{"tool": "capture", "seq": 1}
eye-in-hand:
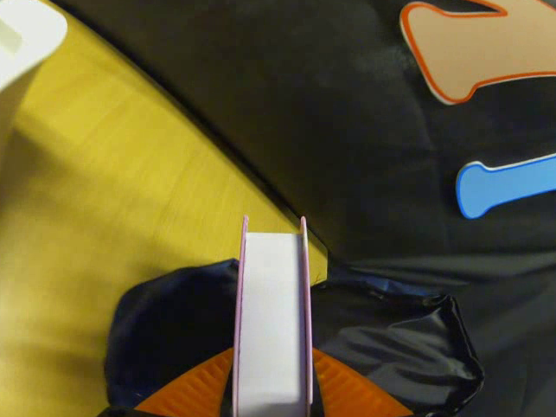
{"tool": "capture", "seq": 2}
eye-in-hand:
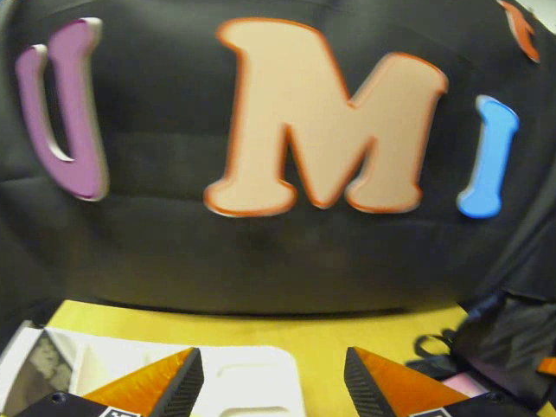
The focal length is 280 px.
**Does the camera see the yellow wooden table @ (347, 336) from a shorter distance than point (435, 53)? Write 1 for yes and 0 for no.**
0

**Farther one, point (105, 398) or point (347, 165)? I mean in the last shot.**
point (347, 165)

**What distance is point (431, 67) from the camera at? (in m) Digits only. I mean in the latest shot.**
0.322

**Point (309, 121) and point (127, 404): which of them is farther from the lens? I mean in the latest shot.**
point (309, 121)

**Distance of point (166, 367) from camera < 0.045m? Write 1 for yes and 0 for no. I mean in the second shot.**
0

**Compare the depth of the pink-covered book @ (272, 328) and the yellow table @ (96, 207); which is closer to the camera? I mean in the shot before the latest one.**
pink-covered book

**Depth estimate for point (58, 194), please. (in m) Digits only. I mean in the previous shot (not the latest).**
0.211

